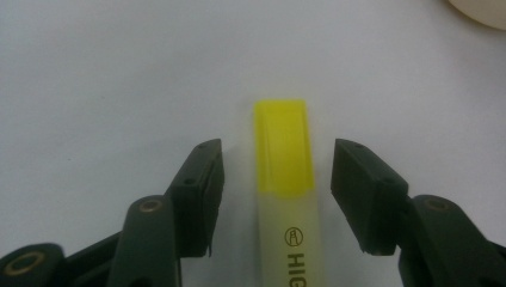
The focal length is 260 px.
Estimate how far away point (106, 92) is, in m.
0.120
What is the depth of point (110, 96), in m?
0.120
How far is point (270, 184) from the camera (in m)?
0.106
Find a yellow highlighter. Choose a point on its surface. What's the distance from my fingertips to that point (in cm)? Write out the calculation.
Where the fingertips would meet: at (275, 160), depth: about 11.4 cm
Yellow highlighter: at (287, 197), depth: about 10.5 cm
Ahead = object depth - fingertip depth = 10.5 - 11.4 = -0.9 cm
Right of the fingertips: about 0.4 cm
Down from the fingertips: about 1.4 cm
Straight-line distance = sqrt(ahead^2 + right^2 + down^2) = sqrt((-0.9)^2 + 0.4^2 + 1.4^2) = 1.7 cm
